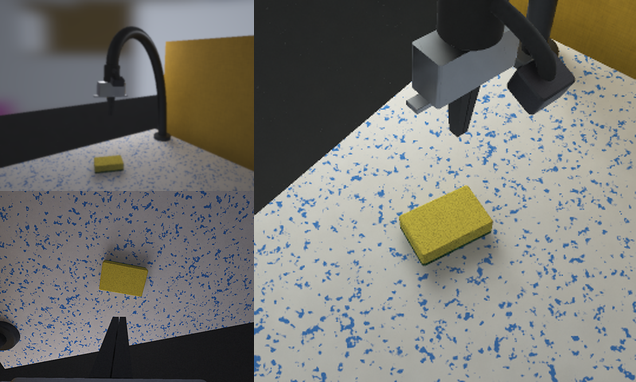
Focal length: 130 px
At what distance from the camera does the sponge at column 122, row 278 appear? Tell me briefly. Estimated at 313 mm.
Of the spot at column 184, row 345 and the spot at column 38, row 203, which lies nearer to the camera? Tell me briefly. The spot at column 38, row 203 is nearer the lens.
Give the depth of the spot at column 183, row 373 relative to the camera. Tell me briefly. Estimated at 1701 mm.
What's the z-distance of the spot at column 185, row 241 from the camera? Tell me briefly. It's roughly 320 mm from the lens.
the camera and the spot at column 80, row 211 more than 660 mm apart? Reply YES or NO. NO.
I'd like the distance from the camera to the spot at column 18, row 290. Tell me briefly. Looks like 344 mm.
